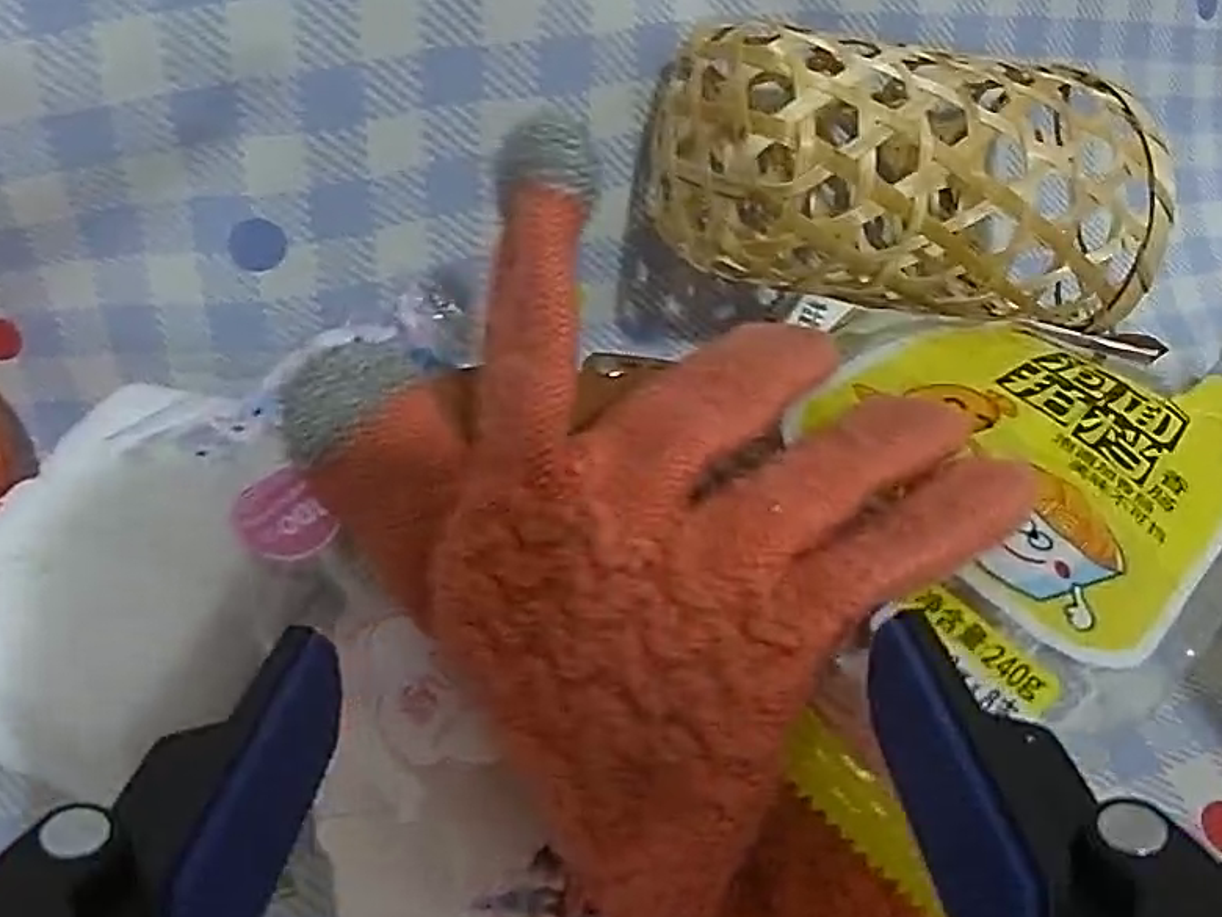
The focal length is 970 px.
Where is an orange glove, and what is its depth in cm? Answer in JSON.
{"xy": [644, 629], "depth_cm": 13.2}
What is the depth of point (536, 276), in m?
0.152
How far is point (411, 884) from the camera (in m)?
0.149
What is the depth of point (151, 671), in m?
0.158
